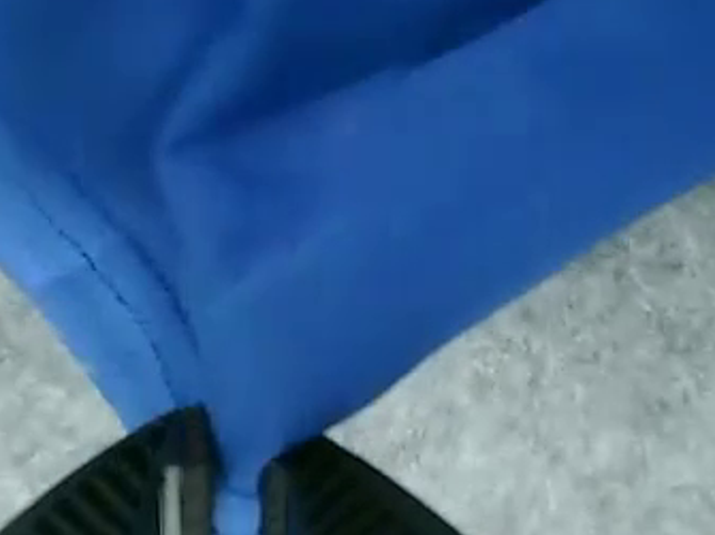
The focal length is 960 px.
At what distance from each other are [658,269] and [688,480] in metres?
0.046

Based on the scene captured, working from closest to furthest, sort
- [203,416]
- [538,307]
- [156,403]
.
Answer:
1. [203,416]
2. [156,403]
3. [538,307]

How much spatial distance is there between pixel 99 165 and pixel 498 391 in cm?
8.7

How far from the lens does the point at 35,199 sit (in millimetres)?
148

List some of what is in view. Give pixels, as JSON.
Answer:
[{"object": "blue shirt", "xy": [415, 79]}]

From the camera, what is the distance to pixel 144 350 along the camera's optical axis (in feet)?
0.502

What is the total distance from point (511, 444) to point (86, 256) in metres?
0.091

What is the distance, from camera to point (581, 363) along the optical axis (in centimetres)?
18.6

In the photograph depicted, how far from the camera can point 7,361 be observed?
0.177m

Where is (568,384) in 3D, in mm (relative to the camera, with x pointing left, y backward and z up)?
(-40, -188, -22)

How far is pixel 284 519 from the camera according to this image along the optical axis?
12.1 cm

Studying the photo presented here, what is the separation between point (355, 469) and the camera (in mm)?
120

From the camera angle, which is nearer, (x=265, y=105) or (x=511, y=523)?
(x=265, y=105)

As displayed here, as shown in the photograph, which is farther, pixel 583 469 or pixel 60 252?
pixel 583 469

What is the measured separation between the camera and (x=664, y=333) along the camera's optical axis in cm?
18.5

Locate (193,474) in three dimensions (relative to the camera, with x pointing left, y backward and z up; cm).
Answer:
(2.0, -11.8, -2.6)

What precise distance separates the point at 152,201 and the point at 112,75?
0.066 ft

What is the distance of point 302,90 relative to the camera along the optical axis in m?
0.150
